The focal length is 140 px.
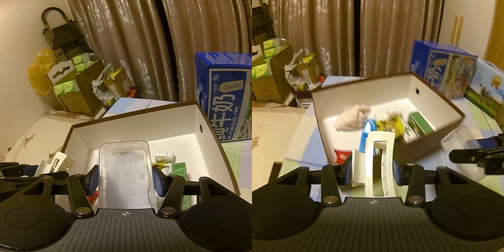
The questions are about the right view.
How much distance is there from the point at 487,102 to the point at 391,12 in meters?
1.14

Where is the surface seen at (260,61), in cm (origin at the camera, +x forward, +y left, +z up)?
(84.8, 101.8, 56.1)

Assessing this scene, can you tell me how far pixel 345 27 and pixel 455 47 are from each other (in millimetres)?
1161

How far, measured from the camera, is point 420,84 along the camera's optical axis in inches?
17.75

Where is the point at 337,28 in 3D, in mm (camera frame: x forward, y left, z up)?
(1138, 389, 955)

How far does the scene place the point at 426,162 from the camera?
0.36 metres

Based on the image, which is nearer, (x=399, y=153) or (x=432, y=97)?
(x=399, y=153)

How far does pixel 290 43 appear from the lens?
48.61 inches

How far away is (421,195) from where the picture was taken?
0.06 m

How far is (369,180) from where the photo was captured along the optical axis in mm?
130

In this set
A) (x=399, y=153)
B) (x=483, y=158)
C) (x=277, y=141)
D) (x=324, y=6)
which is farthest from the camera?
(x=324, y=6)

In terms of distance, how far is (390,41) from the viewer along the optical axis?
1250 millimetres

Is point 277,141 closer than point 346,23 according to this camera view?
Yes

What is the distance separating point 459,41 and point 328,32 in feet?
4.06

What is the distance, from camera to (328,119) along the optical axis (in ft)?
1.44

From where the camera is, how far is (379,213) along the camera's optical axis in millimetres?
53

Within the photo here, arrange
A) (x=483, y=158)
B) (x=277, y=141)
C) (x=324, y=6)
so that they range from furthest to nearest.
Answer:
(x=324, y=6), (x=277, y=141), (x=483, y=158)

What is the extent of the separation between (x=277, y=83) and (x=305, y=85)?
0.23m

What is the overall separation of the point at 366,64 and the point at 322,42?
0.55 metres

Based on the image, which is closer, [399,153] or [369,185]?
[369,185]

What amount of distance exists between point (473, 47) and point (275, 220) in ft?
3.15

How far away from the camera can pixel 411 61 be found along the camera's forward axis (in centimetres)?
47.8

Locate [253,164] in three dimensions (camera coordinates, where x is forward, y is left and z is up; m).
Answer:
(0.539, 0.671, -0.213)
